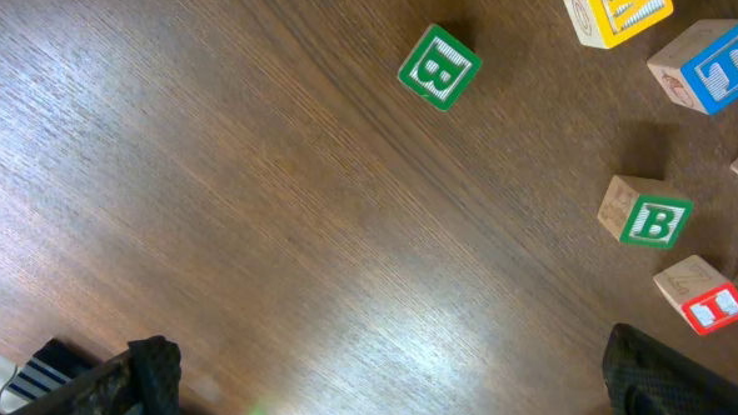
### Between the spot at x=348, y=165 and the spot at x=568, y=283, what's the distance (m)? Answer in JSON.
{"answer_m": 0.168}

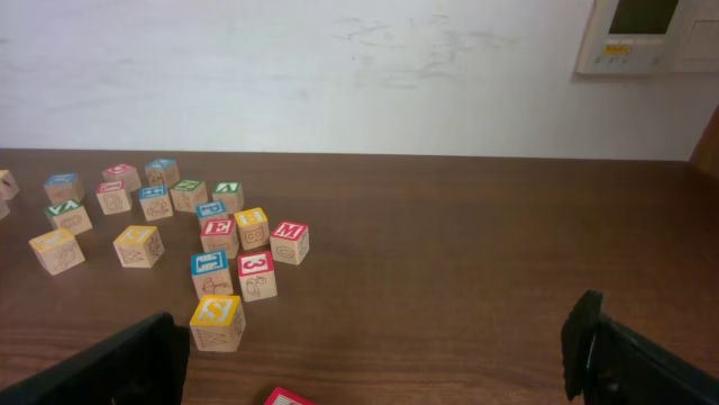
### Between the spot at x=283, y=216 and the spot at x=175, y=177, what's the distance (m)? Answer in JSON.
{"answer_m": 0.190}

